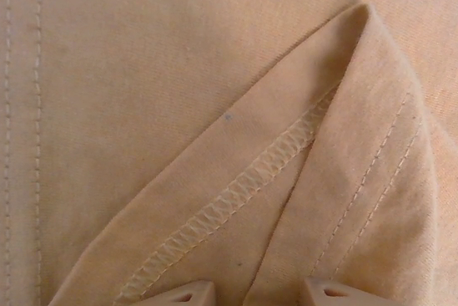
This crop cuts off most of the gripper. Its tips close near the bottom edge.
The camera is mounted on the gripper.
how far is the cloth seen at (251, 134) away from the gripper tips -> approx. 1.8 in
